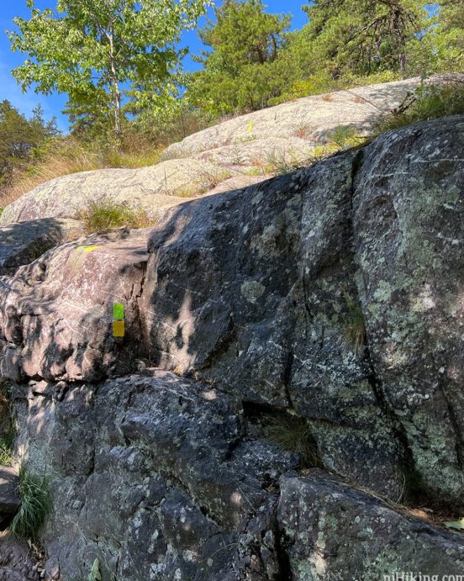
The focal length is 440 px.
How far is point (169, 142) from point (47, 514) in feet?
32.1

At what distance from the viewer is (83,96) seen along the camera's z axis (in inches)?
577

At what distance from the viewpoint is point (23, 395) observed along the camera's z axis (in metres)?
4.84

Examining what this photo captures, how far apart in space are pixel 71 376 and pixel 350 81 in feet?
35.8

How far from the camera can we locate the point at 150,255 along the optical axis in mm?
4495

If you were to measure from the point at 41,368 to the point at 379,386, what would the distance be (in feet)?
11.2

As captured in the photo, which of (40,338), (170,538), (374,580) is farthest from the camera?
(40,338)

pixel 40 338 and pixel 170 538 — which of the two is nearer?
pixel 170 538

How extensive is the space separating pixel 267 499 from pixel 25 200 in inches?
310

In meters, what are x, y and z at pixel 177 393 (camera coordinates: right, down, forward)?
(-0.42, 0.80, 3.44)

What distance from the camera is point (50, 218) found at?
704 cm

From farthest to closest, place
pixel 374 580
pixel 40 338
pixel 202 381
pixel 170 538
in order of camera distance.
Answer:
pixel 40 338 → pixel 202 381 → pixel 170 538 → pixel 374 580

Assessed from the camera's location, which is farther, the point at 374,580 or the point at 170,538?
the point at 170,538

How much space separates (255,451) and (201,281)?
155cm

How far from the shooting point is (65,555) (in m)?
3.71

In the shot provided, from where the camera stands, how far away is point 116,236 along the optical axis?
5.36 m

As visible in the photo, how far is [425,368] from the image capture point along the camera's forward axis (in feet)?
7.52

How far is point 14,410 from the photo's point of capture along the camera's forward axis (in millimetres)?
5058

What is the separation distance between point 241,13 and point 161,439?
2271 centimetres

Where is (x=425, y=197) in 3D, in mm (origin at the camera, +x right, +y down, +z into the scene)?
(1038, -500, 2361)

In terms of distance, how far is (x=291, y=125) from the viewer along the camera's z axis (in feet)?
27.3

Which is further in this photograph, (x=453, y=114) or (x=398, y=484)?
(x=453, y=114)

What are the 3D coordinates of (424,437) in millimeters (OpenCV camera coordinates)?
(1021, 779, 2327)
